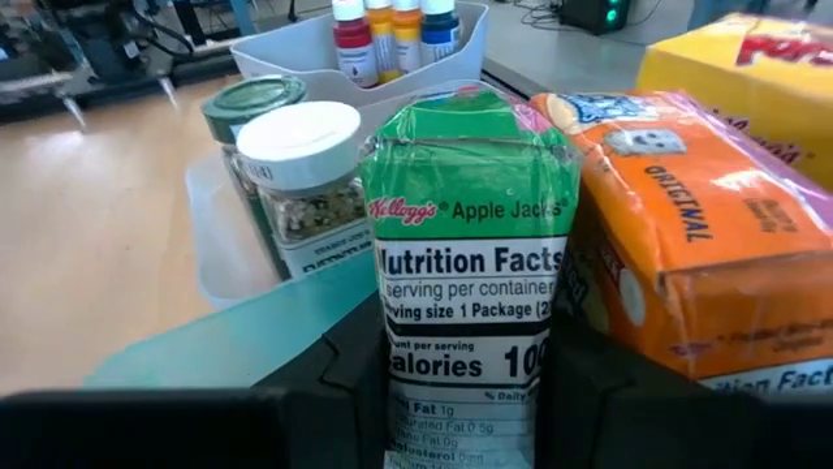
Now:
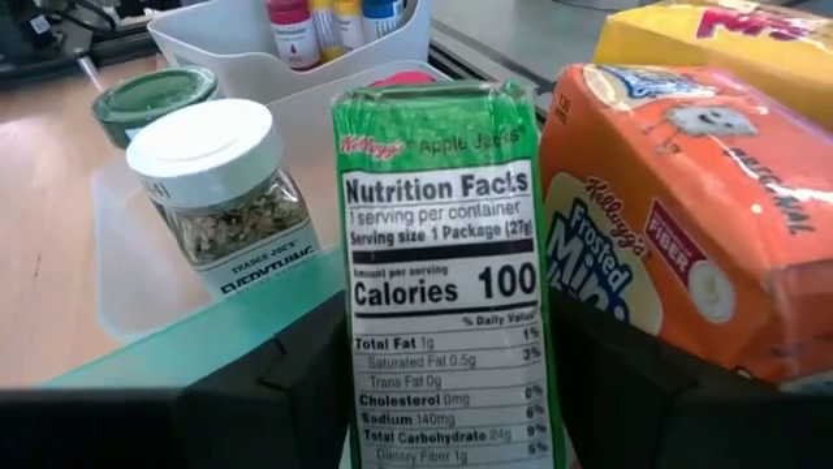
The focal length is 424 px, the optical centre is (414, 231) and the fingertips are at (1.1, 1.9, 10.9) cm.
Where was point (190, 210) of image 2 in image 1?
[286, 192]
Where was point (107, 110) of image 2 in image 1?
[216, 108]
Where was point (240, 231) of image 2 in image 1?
[325, 215]
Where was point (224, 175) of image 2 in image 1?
[319, 162]
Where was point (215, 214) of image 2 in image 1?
[305, 198]
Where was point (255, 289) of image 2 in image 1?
[331, 272]
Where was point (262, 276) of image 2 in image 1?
[338, 260]
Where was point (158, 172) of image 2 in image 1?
[265, 156]
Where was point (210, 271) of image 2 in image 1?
[295, 251]
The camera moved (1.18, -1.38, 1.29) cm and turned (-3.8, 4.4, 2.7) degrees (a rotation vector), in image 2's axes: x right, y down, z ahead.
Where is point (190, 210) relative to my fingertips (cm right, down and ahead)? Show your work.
Match in image 1: (286, 192)
Lens distortion: small
Corrected for the turn = (286, 192) rotated by (3.8, -4.4, -2.7) degrees = (246, 169)
Parallax in x = 246 - 190 = 56 px
Pixels from centre = 246 - 414 = -168 px
Depth = (focal length * move right - pixels from centre * move ahead) / parallax = (424 * 1.18 - (-168) * 1.29) / 56 = (500.32 - (-216.72)) / 56 = 717.04 / 56 = 12.8 cm
Right of the camera = (x - centre x) * depth / focal length = (190 - 414) * 12.8 / 424 = -6.8 cm
Down from the camera = (y - centre y) * depth / focal length = (210 - 231) * 12.8 / 424 = -0.6 cm
Offset = (right, down, depth) - fingertips = (-6.8, -0.6, 12.8) - (1.1, 1.9, 10.9) = (-7.9, -2.5, 1.9) cm
Between the fingers? no
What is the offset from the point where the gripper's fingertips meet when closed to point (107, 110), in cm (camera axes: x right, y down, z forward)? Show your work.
Match in image 1: (216, 108)
Lens distortion: small
Corrected for the turn = (216, 108) rotated by (3.8, -4.4, -2.7) degrees = (163, 82)
Parallax in x = 163 - 107 = 56 px
Pixels from centre = 163 - 414 = -251 px
Depth = (focal length * move right - pixels from centre * move ahead) / parallax = (424 * 1.18 - (-251) * 1.29) / 56 = (500.32 - (-323.79)) / 56 = 824.11 / 56 = 14.7 cm
Right of the camera ~ -10.8 cm
Down from the camera ~ -4.3 cm
Offset = (right, down, depth) - fingertips = (-10.8, -4.3, 14.7) - (1.1, 1.9, 10.9) = (-11.9, -6.2, 3.8) cm
Between the fingers? no
